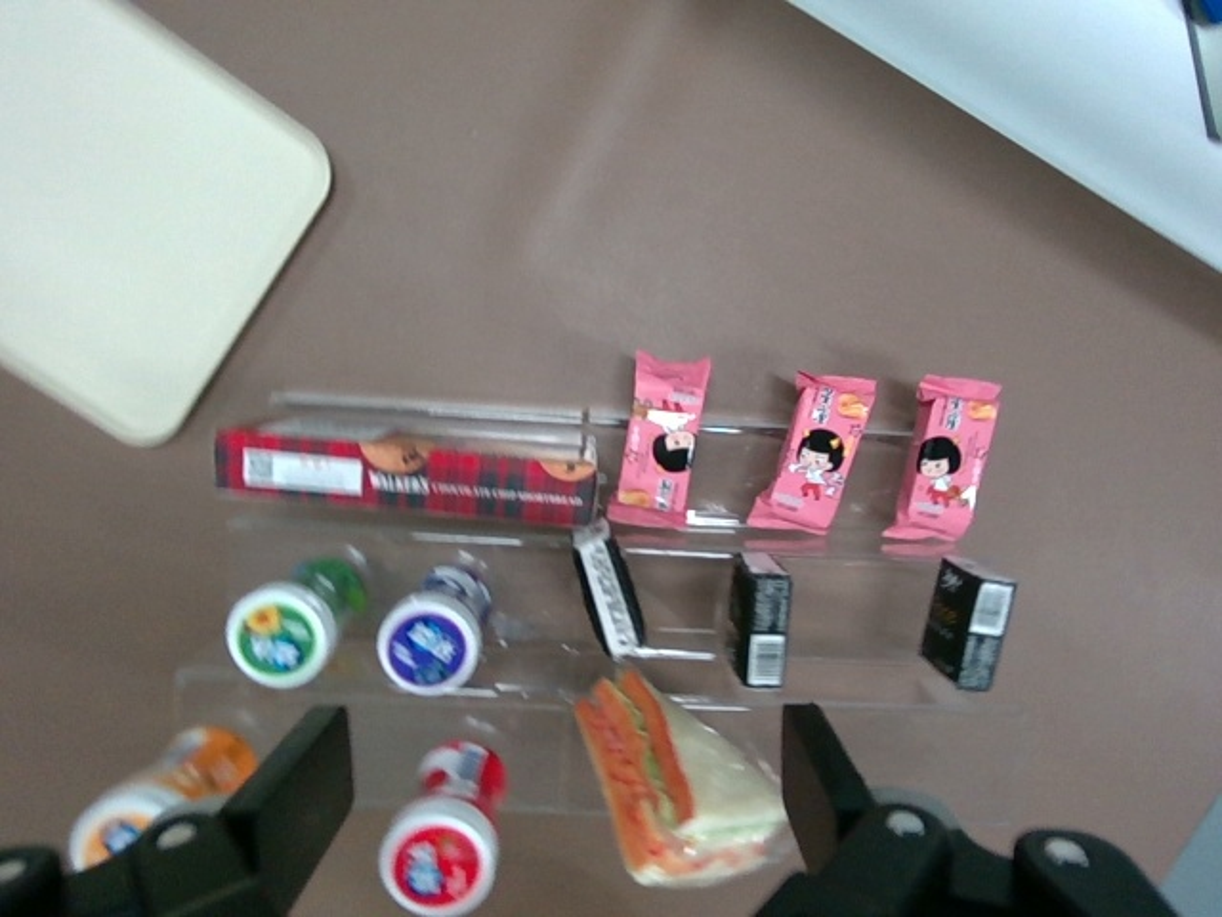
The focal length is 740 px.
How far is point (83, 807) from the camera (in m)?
0.582
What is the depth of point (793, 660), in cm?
59.4
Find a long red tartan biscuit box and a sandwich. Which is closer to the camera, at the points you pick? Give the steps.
Long red tartan biscuit box: pixel (319, 459), depth ≈ 45.4 cm
Sandwich: pixel (697, 812), depth ≈ 34.4 cm
Compare the depths: 34.4 < 45.4
Closer to the camera: sandwich
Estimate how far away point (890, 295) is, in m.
0.573
